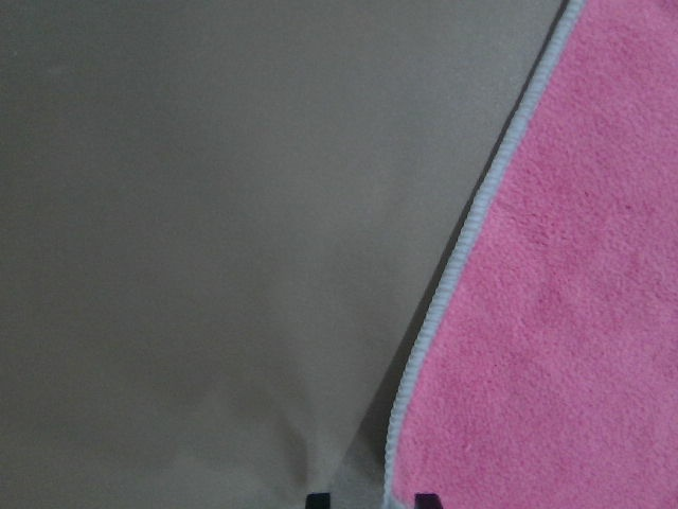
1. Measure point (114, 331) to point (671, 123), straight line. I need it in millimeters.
224 millimeters
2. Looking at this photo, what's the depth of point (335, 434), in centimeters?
16.9 centimeters
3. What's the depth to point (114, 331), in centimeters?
15.2 centimeters
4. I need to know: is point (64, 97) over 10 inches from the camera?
no
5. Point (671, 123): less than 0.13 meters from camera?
no
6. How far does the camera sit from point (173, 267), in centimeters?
15.6 centimeters
